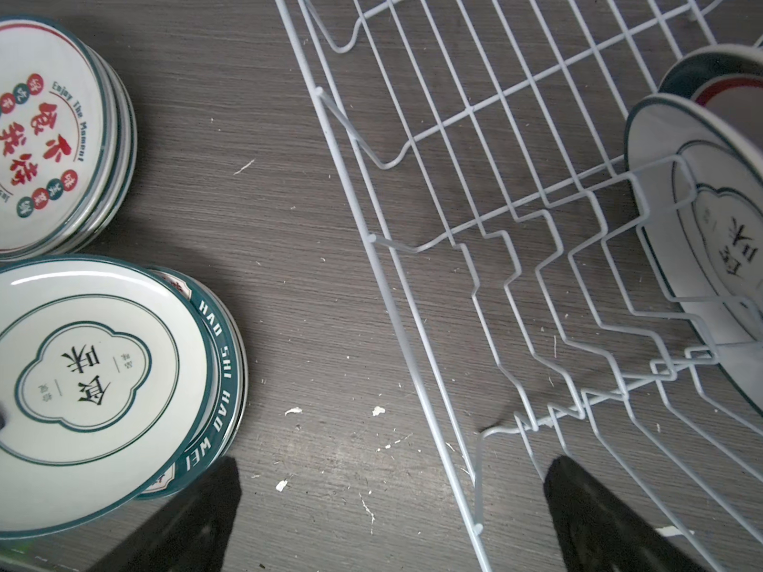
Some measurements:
Which way the dish rack at 576,146 moves to reach the white plate at 83,350, left or right in the image: left.
In image terms, the vertical direction the white plate at 83,350 must move to reach the dish rack at 576,146 is up.
